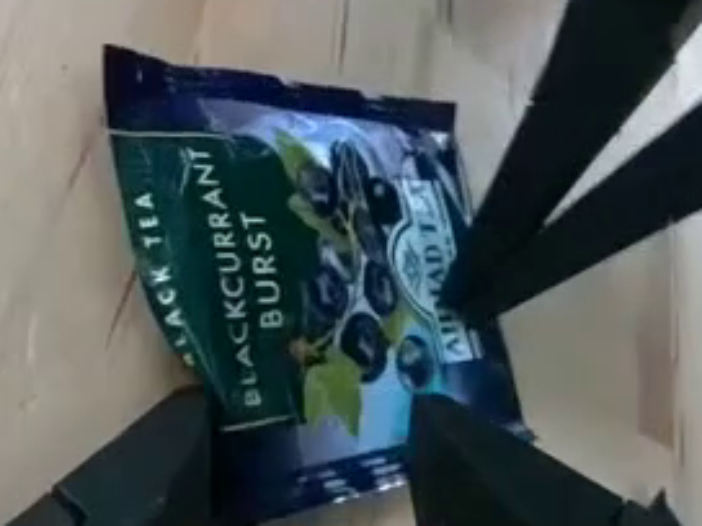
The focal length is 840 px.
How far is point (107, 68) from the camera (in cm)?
11.3
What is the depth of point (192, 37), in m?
0.128
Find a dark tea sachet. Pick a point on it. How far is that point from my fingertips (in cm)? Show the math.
Where the fingertips would meet: at (329, 433), depth: about 11.0 cm
Dark tea sachet: at (292, 192), depth: about 12.3 cm
Ahead = object depth - fingertip depth = 12.3 - 11.0 = 1.3 cm
Right of the fingertips: about -0.4 cm
Down from the fingertips: about -3.3 cm
Total distance = sqrt(ahead^2 + right^2 + down^2) = sqrt(1.3^2 + (-0.4)^2 + (-3.3)^2) = 3.6 cm
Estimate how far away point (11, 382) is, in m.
0.099
